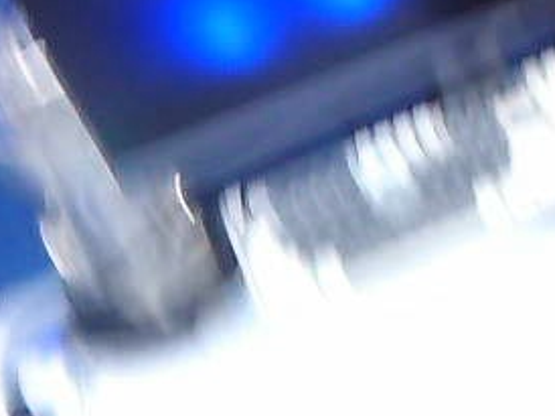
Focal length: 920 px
What is the distance between the camera and the spot at pixel [371, 301]? Roughly is fine.
=> 75 centimetres
How much distance separates the camera from the spot at pixel [132, 53]? Roughly is fine.
=> 61 centimetres
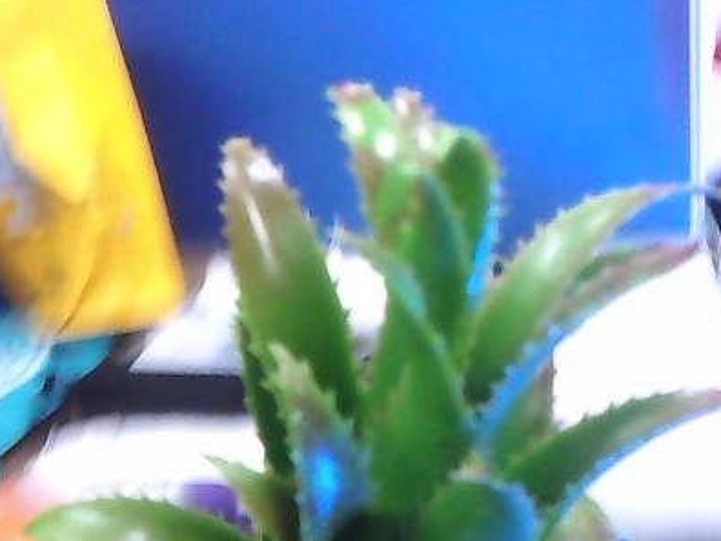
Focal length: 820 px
What is the distance between the camera and the leaves at pixel [410, 401]? Roughly is fine.
=> 10 centimetres
How much distance separates the camera from the spot at pixel [497, 44]? Roughly is fine.
=> 63 centimetres
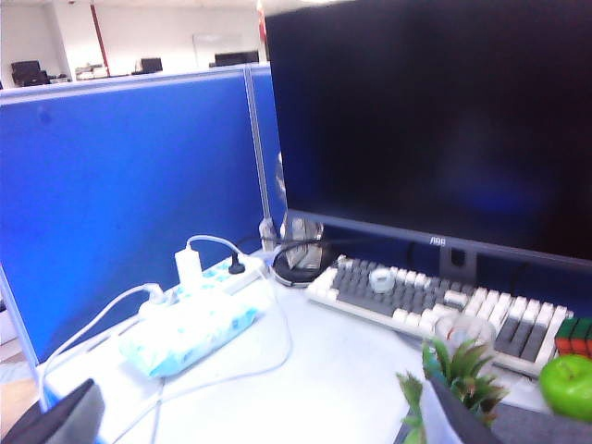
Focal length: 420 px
What is the distance between the camera and the spot at pixel [160, 151]? Roughly is fine.
=> 86 centimetres
How much distance separates the camera from the green apple at pixel [566, 385]? Roughly is fine.
=> 51 centimetres
